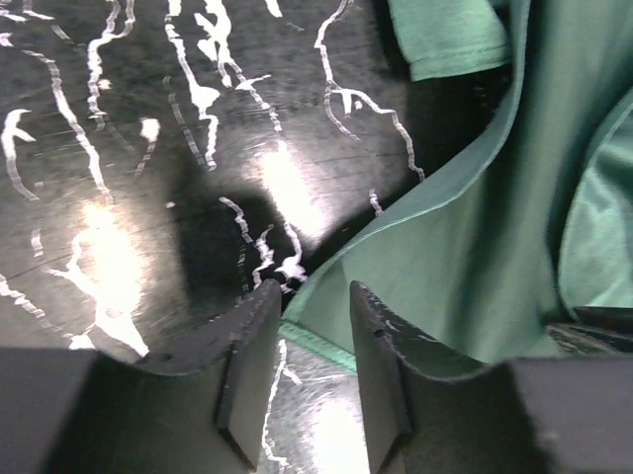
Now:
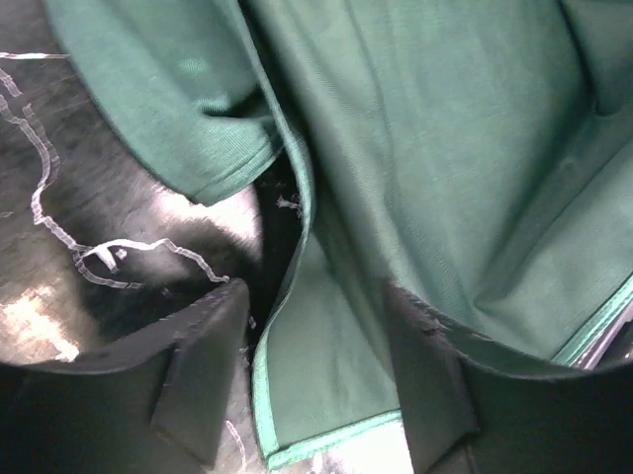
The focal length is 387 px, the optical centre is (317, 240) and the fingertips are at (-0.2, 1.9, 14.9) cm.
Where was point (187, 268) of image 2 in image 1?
[397, 145]
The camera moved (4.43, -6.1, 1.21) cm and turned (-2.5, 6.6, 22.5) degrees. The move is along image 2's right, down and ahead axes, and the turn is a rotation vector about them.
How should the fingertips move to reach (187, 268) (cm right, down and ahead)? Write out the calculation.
In image 1: (397, 145)
Lens distortion: small
With the camera's turn undone = (397, 145) rotated by (2.5, -6.6, -22.5) degrees = (308, 114)
Disparity in y = 114 - 268 = -154 px
Pixels from centre = 114 - 240 = -126 px
Depth = (focal length * move down - pixels from centre * move ahead) / disparity = (387 * (-6.1) - (-126) * 1.21) / (-154) = (-2360.7 - (-152.46)) / (-154) = -2208.24 / (-154) = 14.3 cm
Right of the camera = (x - centre x) * depth / focal length = (187 - 317) * 14.3 / 387 = -4.8 cm
Down from the camera = (y - centre y) * depth / focal length = (268 - 240) * 14.3 / 387 = 1.0 cm
From the fingertips = (right, down, depth) - fingertips = (-4.8, 1.0, 14.3) - (-0.2, 1.9, 14.9) = (-4.6, -0.9, -0.6) cm
Is that point where the fingertips would close? maybe
